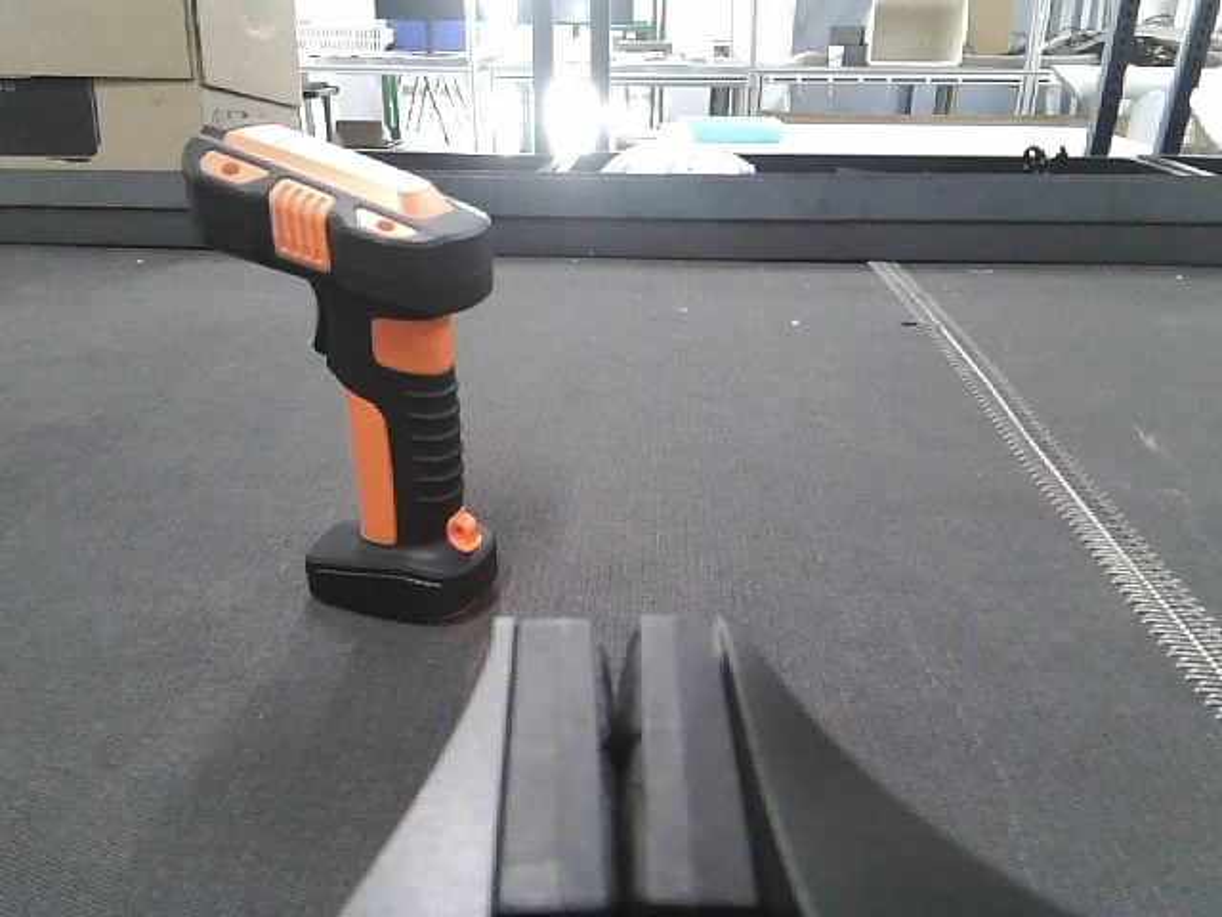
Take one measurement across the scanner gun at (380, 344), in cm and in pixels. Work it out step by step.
Real span ≈ 18.3 cm
Edges: (317, 140), (464, 612)
Span in pixels = sqrt((464 - 317)^2 + (612 - 140)^2) = 494 px
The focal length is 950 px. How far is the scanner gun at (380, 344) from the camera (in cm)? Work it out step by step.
Depth = focal length * real span / span in pixels = 950 * 18.3 / 494 = 35.2 cm
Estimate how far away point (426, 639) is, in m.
0.361
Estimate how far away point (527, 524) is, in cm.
44.6
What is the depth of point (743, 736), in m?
0.089
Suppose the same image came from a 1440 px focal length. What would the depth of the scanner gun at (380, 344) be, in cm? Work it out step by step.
Depth = focal length * real span / span in pixels = 1440 * 18.3 / 494 = 53.3 cm
